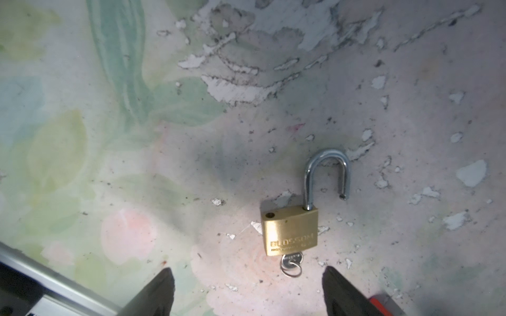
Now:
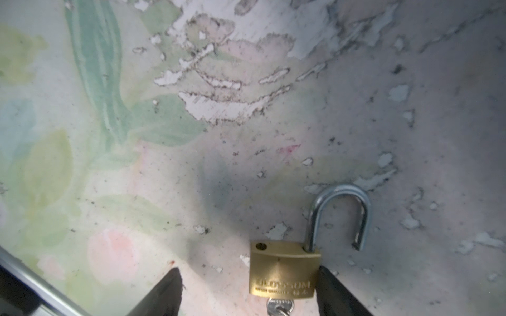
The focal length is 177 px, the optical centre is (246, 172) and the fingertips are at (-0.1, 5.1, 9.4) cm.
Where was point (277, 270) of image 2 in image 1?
[285, 230]
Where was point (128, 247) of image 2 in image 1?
[145, 224]
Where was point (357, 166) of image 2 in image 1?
[346, 140]
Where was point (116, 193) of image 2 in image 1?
[134, 172]
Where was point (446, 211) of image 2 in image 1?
[405, 173]
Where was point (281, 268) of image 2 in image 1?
[289, 227]
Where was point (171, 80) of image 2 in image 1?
[194, 63]
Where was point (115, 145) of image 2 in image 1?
[135, 126]
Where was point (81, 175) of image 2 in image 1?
[96, 157]
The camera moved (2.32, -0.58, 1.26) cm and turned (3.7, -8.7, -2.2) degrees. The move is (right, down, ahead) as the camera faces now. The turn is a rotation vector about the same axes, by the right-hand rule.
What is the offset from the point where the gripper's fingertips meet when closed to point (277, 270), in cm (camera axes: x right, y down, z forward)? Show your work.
In image 1: (285, 230)
Lens distortion: small
With the camera's turn undone = (285, 230) rotated by (-3.7, 8.7, 2.2) degrees = (313, 248)
Shift in x = 313 - 277 = 36 px
Pixels from centre = 313 - 246 = 67 px
Depth = (focal length * move right - pixels from centre * move ahead) / shift = (177 * 2.32 - 67 * 1.26) / 36 = (410.64 - 84.42) / 36 = 326.22 / 36 = 9.1 cm
Right of the camera ≈ 1.6 cm
Down from the camera ≈ 4.7 cm
From the fingertips = (right, down, depth) - fingertips = (1.6, 4.7, 9.1) - (-0.1, 5.1, 9.4) = (1.7, -0.4, -0.3) cm
Would the fingertips close on that exact spot? yes
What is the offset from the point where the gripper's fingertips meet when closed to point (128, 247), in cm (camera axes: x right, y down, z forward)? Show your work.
In image 1: (145, 224)
Lens distortion: small
With the camera's turn undone = (145, 224) rotated by (-3.7, 8.7, 2.2) degrees = (174, 229)
Shift in x = 174 - 128 = 46 px
Pixels from centre = 174 - 246 = -72 px
Depth = (focal length * move right - pixels from centre * move ahead) / shift = (177 * 2.32 - (-72) * 1.26) / 46 = (410.64 - (-90.72)) / 46 = 501.36 / 46 = 10.9 cm
Right of the camera ≈ -7.2 cm
Down from the camera ≈ 4.3 cm
From the fingertips = (right, down, depth) - fingertips = (-7.2, 4.3, 10.9) - (-0.1, 5.1, 9.4) = (-7.1, -0.8, 1.5) cm
Would the fingertips close on that exact spot? no
